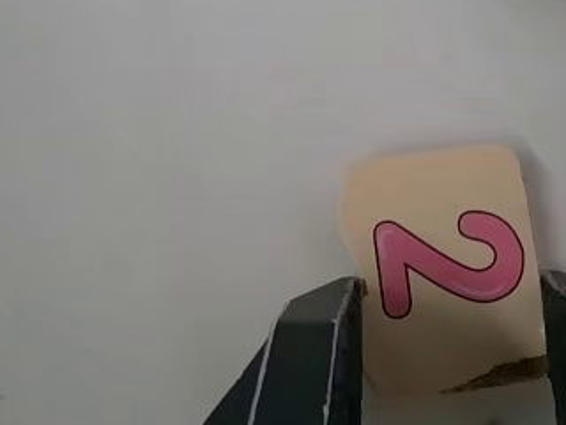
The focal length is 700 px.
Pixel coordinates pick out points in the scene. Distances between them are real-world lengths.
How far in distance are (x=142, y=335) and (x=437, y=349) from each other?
0.05m

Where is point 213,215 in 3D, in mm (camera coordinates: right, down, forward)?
(-11, 1, 115)

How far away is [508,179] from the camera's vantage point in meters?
0.10

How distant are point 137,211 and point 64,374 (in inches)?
1.10

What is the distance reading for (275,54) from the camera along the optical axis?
124 millimetres

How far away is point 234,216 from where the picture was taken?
114 millimetres

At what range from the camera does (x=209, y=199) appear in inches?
4.58

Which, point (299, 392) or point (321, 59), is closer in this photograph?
point (299, 392)

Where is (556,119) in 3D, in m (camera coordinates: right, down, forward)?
(0.045, -0.015, 0.110)

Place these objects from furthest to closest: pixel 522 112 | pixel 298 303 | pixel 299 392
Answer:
1. pixel 522 112
2. pixel 298 303
3. pixel 299 392

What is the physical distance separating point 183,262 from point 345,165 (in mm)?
30

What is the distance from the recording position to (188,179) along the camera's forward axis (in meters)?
0.12

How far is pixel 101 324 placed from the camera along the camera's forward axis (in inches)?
4.44

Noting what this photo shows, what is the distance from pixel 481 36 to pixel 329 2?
0.091ft

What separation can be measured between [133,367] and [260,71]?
5.3 cm

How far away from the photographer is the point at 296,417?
0.07m

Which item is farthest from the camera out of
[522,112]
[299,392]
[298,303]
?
[522,112]

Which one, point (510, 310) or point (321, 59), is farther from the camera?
point (321, 59)

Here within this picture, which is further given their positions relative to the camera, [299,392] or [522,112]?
[522,112]

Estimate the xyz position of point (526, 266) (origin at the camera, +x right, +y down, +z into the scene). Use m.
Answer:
(0.035, 0.008, 0.096)

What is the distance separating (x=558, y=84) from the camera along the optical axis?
0.11 meters

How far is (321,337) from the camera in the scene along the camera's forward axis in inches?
3.02
